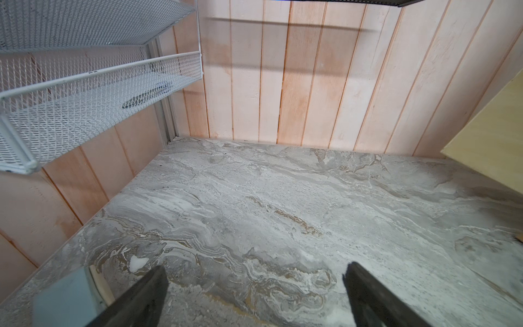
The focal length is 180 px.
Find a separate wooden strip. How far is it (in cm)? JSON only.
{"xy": [344, 15], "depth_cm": 33.8}
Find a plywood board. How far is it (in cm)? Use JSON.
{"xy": [306, 21], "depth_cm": 34.7}
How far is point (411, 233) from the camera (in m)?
0.255
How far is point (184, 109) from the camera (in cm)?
44.8
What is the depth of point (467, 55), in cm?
35.0
